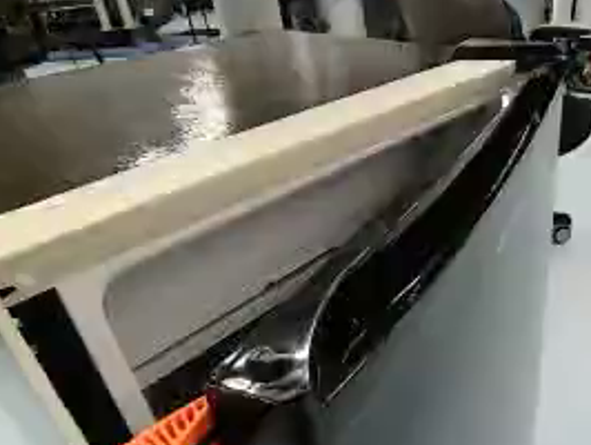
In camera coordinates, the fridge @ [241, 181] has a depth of 311 mm.
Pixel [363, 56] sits 550 mm from the camera.
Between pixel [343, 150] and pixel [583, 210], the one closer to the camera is pixel [343, 150].
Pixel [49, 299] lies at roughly 263 mm from the camera.
